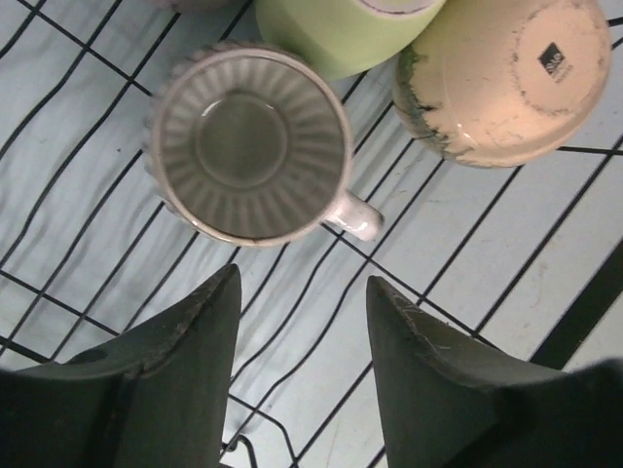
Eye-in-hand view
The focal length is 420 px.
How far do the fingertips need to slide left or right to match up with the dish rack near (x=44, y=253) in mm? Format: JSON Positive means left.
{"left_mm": 163}

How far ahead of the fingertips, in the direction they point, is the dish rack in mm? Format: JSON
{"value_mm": 77}

